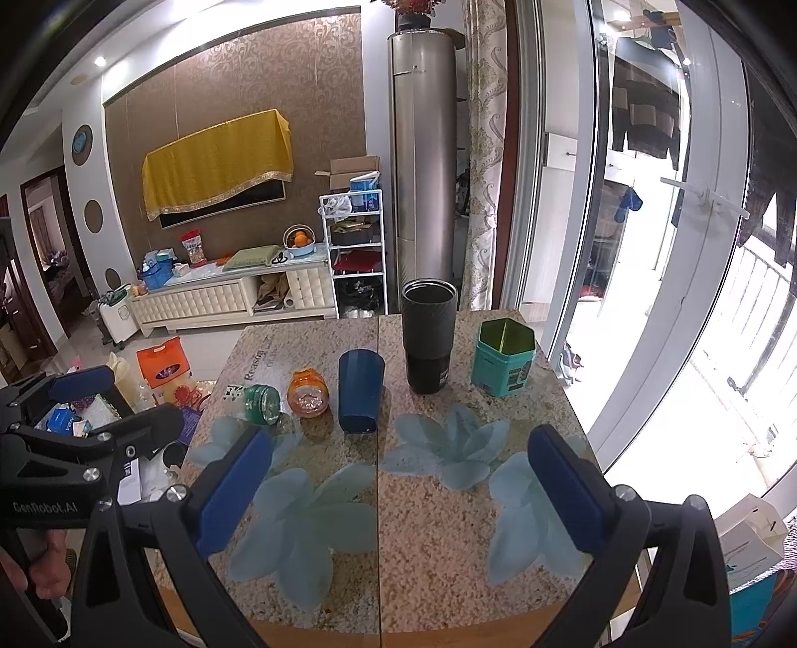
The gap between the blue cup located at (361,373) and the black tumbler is 0.032 meters.
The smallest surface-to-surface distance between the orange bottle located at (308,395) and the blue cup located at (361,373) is 0.023 meters.
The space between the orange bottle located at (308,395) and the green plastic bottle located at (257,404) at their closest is 0.026 meters.
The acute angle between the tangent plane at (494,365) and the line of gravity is 2°.
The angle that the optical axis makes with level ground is 36°.
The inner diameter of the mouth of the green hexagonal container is 0.093 meters.
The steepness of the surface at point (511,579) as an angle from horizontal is 0°.
